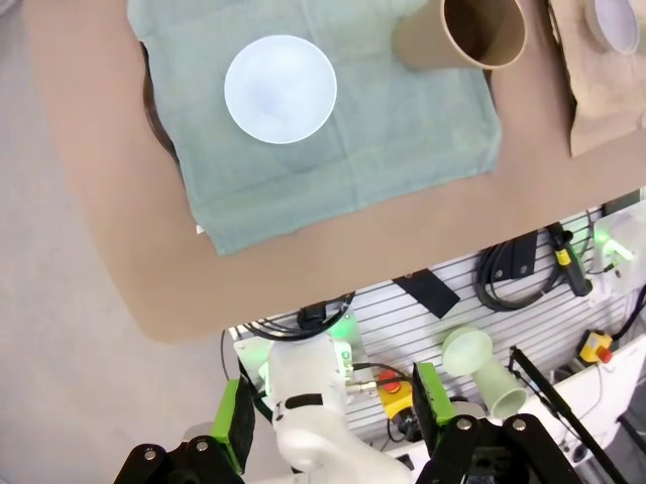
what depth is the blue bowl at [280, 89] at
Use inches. The depth is 14.6 in.
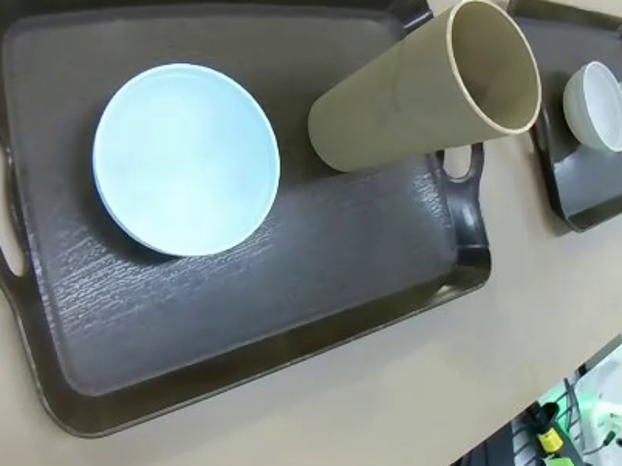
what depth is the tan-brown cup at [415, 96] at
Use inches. The depth is 13.2 in.
